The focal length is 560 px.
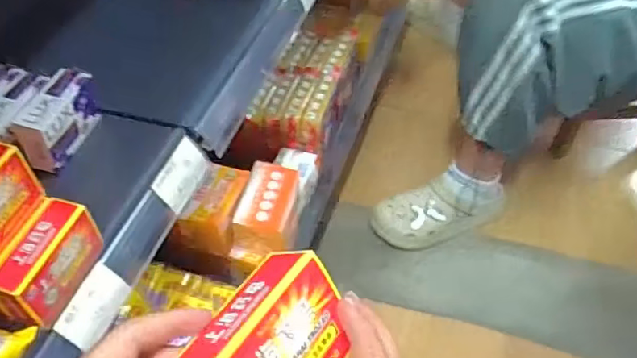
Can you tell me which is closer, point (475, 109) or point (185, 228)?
point (185, 228)

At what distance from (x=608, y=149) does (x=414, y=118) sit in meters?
0.397

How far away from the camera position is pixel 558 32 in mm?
760

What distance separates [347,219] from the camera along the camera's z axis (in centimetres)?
107.6

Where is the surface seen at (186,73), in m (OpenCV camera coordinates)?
(-0.201, -0.160, 0.842)

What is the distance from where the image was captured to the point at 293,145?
0.963 meters

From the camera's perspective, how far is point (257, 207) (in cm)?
77.3

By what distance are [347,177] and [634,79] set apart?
0.520 m

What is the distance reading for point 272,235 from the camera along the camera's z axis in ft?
2.496

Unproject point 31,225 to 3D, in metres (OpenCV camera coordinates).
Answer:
(-0.239, 0.039, 0.453)

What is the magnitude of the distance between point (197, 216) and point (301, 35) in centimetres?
46.5

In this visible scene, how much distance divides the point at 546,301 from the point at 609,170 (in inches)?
14.53

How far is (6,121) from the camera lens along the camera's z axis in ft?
1.752

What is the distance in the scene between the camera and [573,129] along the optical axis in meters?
1.172

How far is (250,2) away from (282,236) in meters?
0.343

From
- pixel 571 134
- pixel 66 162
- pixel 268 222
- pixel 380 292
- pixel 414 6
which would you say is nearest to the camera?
pixel 66 162

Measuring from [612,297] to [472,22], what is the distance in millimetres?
527

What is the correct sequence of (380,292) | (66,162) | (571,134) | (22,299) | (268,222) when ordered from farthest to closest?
(571,134) > (380,292) > (268,222) > (66,162) > (22,299)

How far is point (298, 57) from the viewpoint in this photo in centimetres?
102.7

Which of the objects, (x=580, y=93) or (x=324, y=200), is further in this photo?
(x=324, y=200)

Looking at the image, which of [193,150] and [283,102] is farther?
[283,102]

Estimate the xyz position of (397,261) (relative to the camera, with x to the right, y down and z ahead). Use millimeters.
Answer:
(140, 148, 1010)

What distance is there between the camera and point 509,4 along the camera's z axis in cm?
74.7
